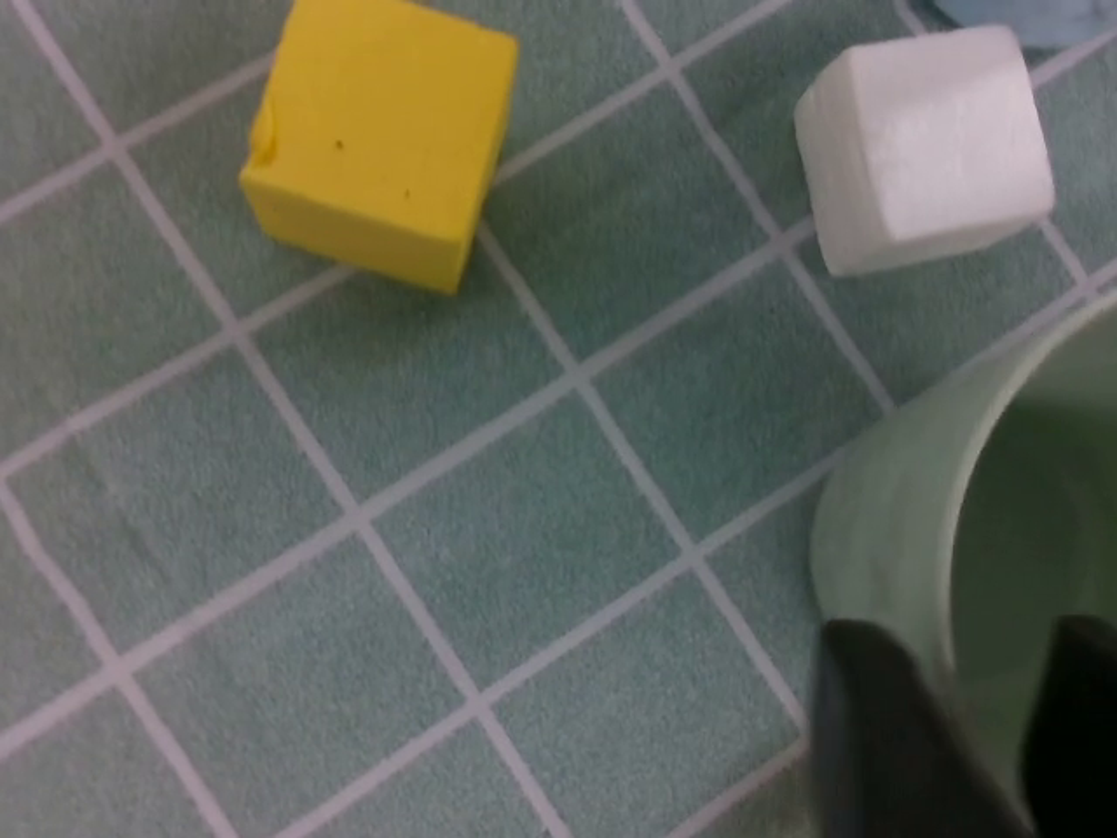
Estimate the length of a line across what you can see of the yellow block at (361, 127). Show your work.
Real span ~ 3.9 cm
Edges: (264, 97), (492, 168)
Span in the image = sqrt((492 - 264)**2 + (168 - 97)**2) = 239 px
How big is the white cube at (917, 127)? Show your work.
Real span ~ 4.1 cm
Edges: (899, 41), (946, 256)
Span in the image = sqrt((946 - 899)**2 + (256 - 41)**2) = 220 px
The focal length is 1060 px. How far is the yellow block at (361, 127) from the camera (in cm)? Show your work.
Depth = focal length * real span / span in the image = 1060 * 3.9 / 239 = 17.3 cm
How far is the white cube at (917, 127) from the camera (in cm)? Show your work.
Depth = focal length * real span / span in the image = 1060 * 4.1 / 220 = 19.8 cm
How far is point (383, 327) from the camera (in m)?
0.21
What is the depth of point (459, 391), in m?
0.21
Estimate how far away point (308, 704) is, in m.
0.20
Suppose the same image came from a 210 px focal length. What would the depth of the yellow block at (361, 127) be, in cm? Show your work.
Depth = focal length * real span / span in the image = 210 * 3.9 / 239 = 3.4 cm
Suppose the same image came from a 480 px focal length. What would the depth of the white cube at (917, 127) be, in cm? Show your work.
Depth = focal length * real span / span in the image = 480 * 4.1 / 220 = 8.9 cm
